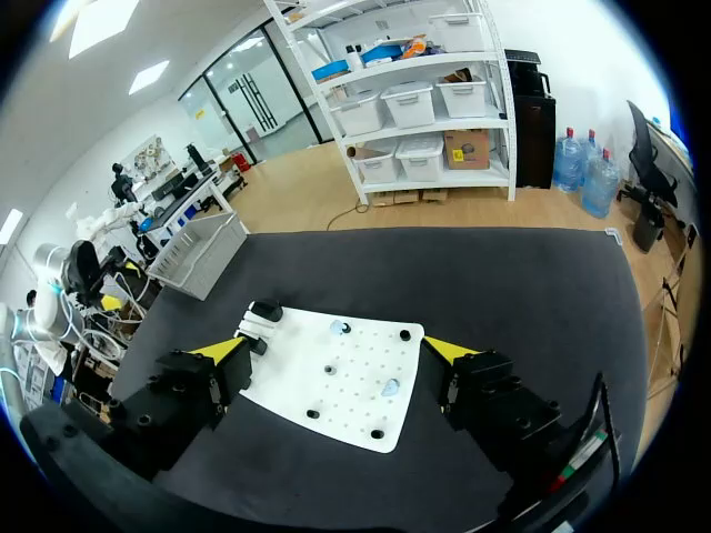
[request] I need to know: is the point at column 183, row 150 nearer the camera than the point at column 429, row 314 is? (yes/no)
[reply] no
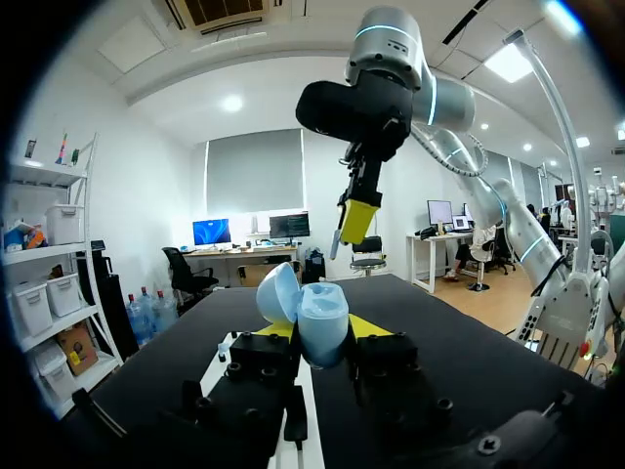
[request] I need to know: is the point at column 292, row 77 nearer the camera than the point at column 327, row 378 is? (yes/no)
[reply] no
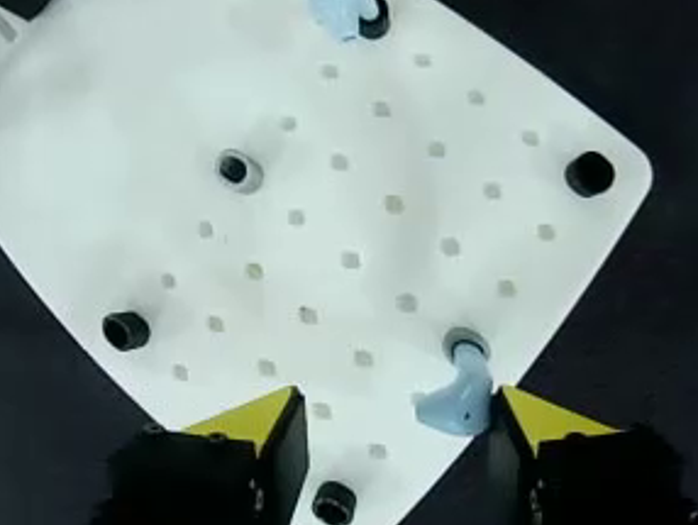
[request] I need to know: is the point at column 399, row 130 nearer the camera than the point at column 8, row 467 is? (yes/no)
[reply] yes
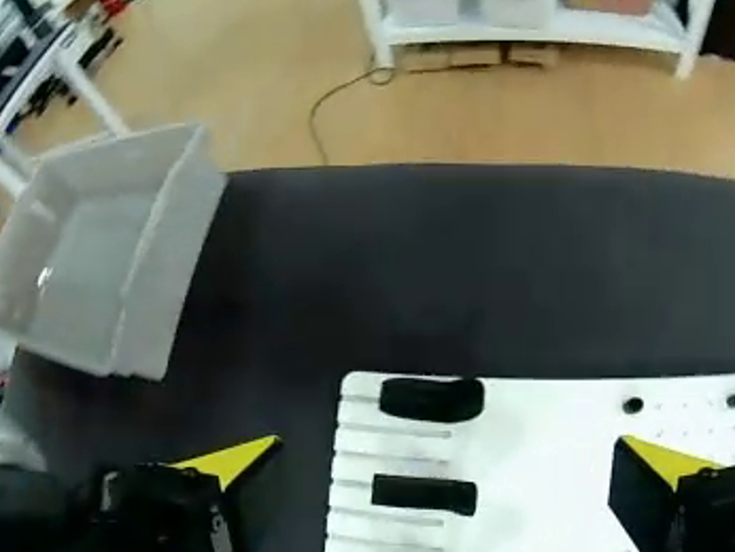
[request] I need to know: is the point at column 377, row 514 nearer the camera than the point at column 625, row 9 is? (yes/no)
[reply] yes
